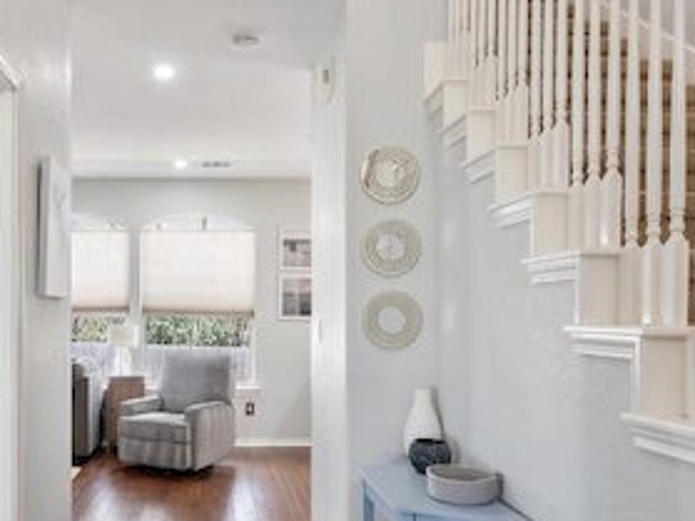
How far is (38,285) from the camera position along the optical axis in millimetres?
2311

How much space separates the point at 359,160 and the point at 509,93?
2.49 ft

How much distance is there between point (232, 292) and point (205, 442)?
6.61ft

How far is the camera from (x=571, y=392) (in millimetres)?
2073

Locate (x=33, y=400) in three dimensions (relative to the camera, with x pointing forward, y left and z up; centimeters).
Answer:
(231, 106, -47)

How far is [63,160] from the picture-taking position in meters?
2.82

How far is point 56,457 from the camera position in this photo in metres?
2.66

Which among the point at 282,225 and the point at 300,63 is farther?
the point at 282,225

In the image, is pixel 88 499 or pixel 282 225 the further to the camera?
pixel 282 225

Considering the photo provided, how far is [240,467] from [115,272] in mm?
2510

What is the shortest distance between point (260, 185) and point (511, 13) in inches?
209

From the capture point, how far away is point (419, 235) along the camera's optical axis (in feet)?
10.5

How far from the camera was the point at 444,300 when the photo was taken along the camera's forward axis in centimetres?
310

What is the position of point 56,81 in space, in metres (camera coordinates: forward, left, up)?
(2.71, 1.12, 0.69)

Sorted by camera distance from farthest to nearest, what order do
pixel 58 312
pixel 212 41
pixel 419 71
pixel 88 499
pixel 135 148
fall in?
pixel 135 148
pixel 88 499
pixel 212 41
pixel 419 71
pixel 58 312

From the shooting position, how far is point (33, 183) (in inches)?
91.1

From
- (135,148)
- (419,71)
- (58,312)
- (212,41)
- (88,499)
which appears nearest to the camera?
(58,312)

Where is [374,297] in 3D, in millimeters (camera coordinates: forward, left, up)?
(3135, -96, -164)

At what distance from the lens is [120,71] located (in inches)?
170

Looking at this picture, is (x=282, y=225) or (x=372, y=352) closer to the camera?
(x=372, y=352)

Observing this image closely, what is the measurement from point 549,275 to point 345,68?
1499 mm

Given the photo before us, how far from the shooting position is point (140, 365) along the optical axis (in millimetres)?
7317

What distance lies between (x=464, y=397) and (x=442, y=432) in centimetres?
22
